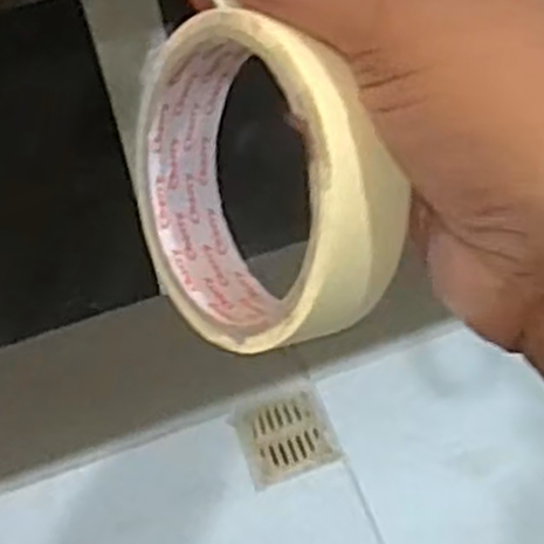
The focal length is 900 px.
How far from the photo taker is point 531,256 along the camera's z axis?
18.8 cm

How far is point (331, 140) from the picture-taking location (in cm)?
20.1

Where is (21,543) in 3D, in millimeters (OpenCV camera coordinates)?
(-273, 294, 1012)

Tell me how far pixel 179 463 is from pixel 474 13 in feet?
3.005

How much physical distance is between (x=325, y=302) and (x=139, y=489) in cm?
86.6

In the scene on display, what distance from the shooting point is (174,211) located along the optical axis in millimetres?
272

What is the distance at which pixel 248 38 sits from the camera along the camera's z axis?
0.708 ft

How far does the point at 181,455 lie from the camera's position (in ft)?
3.460

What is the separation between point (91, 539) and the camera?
1.005 meters

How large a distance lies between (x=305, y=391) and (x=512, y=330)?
0.880 metres

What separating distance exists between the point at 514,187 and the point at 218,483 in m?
0.895

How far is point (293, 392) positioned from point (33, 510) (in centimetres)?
32.1

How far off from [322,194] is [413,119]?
0.028m

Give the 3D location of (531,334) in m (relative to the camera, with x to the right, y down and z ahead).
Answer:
(0.057, 0.013, 0.201)

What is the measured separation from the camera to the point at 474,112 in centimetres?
17.7

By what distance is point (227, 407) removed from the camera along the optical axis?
1.082m

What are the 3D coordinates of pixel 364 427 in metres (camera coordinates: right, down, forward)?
(0.105, 0.174, 1.041)

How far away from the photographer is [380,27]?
0.192 meters

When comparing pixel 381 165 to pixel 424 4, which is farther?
pixel 381 165
